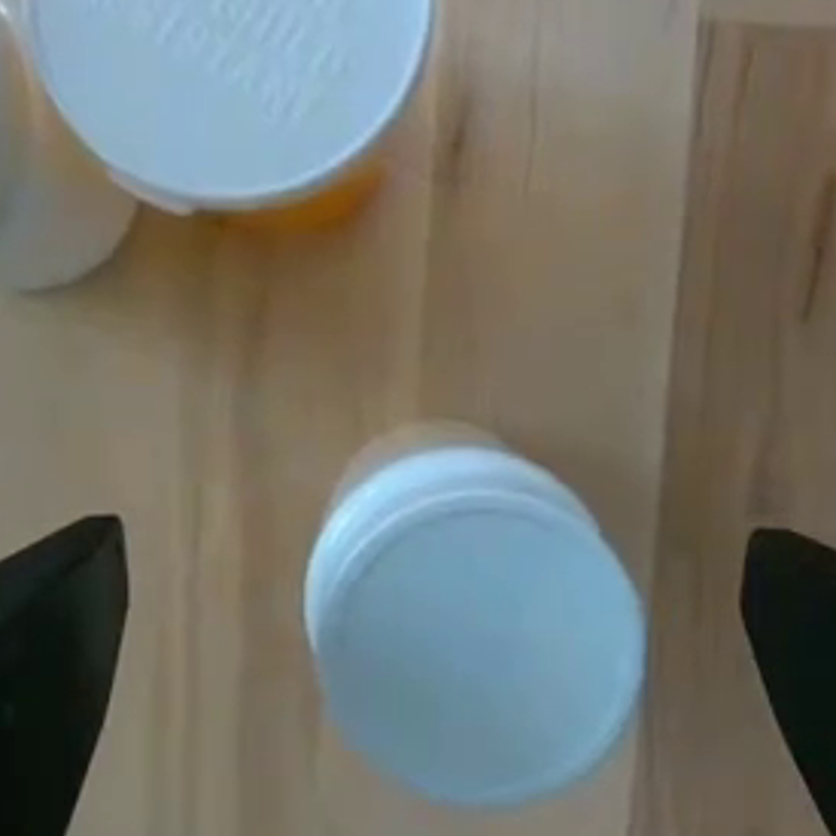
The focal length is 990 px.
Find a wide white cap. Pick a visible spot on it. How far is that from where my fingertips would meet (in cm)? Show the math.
Where the fingertips would meet: pixel (453, 578), depth ≈ 11.0 cm
Wide white cap: pixel (472, 600), depth ≈ 10.4 cm
Forward = object depth - fingertip depth = 10.4 - 11.0 = -0.6 cm
Right of the fingertips ≈ 0.2 cm
Down from the fingertips ≈ 0.1 cm
Total distance = √(forward² + right² + down²) = √((-0.6)² + 0.2² + 0.1²) = 0.6 cm
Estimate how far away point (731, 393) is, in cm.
17.3
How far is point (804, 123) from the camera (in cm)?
17.0
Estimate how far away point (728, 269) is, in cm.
17.1
